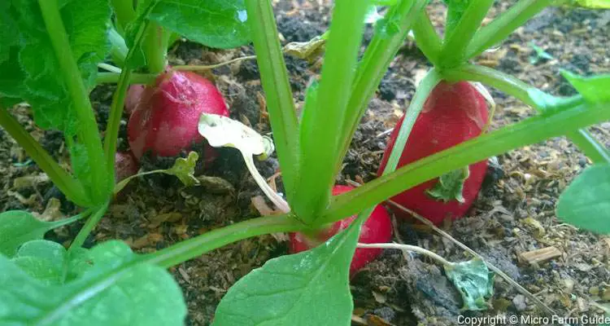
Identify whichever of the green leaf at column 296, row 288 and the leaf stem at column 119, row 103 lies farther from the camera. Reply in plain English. Between the green leaf at column 296, row 288 and the leaf stem at column 119, row 103, the object deeper in the scene is the leaf stem.
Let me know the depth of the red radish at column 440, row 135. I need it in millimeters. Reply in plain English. Seen from the camera, the red radish at column 440, row 135 lies at a depth of 247 mm.
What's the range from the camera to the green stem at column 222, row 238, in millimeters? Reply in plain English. The green stem at column 222, row 238 sits 207 mm from the camera.
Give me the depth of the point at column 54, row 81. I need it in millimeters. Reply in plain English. Relative to the camera, the point at column 54, row 81 sits at a depth of 224 mm.
